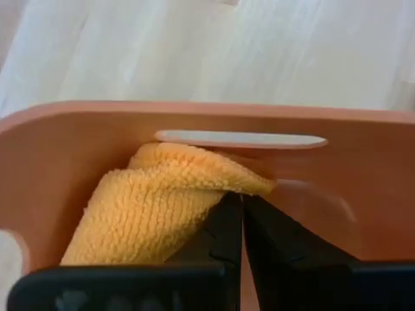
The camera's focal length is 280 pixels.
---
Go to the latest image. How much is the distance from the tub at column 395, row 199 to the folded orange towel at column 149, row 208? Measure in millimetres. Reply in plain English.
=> They're about 89 millimetres apart.
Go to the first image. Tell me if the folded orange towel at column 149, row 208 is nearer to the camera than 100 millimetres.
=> Yes
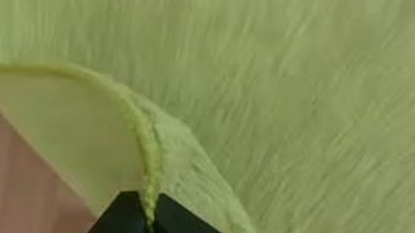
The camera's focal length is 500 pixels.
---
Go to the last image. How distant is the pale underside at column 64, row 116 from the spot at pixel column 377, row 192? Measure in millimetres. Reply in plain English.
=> Straight line: 93 millimetres.
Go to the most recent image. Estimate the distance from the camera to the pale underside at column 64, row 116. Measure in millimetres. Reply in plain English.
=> That's 143 millimetres.
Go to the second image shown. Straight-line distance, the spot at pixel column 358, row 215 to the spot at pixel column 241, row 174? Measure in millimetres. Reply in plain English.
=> Around 35 millimetres.
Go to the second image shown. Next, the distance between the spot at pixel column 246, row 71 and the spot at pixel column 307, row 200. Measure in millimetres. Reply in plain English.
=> Approximately 42 millimetres.
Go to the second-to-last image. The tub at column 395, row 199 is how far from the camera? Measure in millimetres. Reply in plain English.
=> About 100 millimetres from the camera.
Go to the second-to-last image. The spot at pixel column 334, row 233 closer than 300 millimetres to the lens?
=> Yes
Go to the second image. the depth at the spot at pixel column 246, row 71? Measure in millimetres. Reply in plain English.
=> Roughly 159 millimetres from the viewpoint.
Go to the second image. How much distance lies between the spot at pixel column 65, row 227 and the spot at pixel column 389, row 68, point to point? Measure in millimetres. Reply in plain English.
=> Approximately 109 millimetres.
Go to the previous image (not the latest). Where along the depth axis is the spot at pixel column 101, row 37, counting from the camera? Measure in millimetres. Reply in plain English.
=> About 171 millimetres from the camera.
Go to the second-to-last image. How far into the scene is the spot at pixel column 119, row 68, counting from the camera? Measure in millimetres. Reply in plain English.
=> 167 millimetres from the camera.
